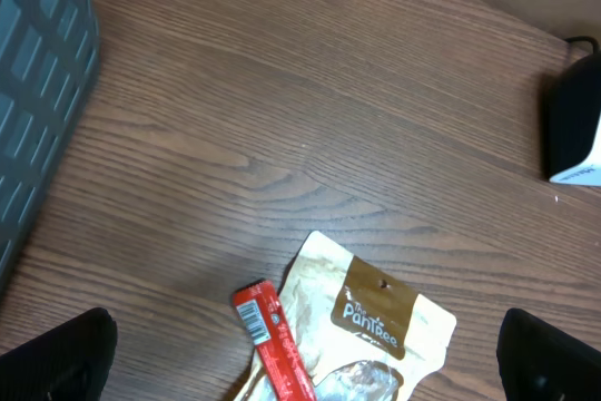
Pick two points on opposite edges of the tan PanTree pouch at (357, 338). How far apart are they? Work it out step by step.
Real span ~ 13.8 cm
Edge pixels: (281, 292), (422, 378)
Span in pixels = sqrt((422 - 281)**2 + (378 - 292)**2) = 165 px
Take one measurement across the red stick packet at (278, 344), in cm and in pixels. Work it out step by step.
Real span ~ 2.8 cm
Edge pixels: (259, 354), (292, 338)
Span in pixels = sqrt((292 - 259)**2 + (354 - 338)**2) = 37 px
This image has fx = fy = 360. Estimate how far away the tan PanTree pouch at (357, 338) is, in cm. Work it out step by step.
Depth = focal length * real span / span in pixels = 360 * 13.8 / 165 = 30.1 cm
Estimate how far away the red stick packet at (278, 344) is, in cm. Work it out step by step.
Depth = focal length * real span / span in pixels = 360 * 2.8 / 37 = 27.2 cm
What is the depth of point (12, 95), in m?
0.177
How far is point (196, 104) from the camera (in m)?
0.307
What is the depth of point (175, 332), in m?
0.281
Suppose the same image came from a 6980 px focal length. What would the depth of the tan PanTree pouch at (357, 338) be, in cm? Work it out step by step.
Depth = focal length * real span / span in pixels = 6980 * 13.8 / 165 = 583.8 cm
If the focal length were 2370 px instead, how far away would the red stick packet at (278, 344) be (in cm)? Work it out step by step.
Depth = focal length * real span / span in pixels = 2370 * 2.8 / 37 = 179.4 cm
